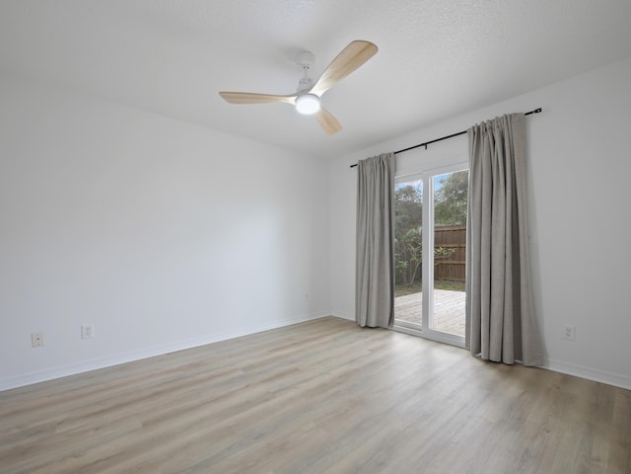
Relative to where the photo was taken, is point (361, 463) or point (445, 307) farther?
point (445, 307)

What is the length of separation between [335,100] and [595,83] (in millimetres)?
2215

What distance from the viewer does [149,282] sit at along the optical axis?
3.07 meters

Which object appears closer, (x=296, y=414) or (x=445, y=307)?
(x=296, y=414)

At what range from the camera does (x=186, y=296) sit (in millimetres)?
3316

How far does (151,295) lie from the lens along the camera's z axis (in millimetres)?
3076

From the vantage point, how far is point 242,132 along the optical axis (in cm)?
368

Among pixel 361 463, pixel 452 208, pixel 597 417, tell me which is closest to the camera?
pixel 361 463

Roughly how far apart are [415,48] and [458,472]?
2665mm

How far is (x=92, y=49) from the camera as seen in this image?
212cm

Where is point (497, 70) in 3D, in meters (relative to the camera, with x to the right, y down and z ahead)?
(1.52, -1.39, 2.39)

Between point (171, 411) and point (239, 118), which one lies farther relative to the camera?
point (239, 118)

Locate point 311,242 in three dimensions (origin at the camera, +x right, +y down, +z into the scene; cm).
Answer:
(-7, 9, 462)

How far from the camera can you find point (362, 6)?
1.75 meters

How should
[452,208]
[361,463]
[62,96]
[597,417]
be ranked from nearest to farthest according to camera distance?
[361,463] < [597,417] < [62,96] < [452,208]

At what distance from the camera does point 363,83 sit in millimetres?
2555

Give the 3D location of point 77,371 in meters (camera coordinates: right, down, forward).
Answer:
(-2.19, 1.24, 2.63)

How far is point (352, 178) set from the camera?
4.54 meters

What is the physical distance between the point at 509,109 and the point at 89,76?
391cm

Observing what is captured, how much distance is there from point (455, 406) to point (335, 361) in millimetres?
1139

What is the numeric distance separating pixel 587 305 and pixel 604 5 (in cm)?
220

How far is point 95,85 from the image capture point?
2.57m

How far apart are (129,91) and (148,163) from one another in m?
0.70
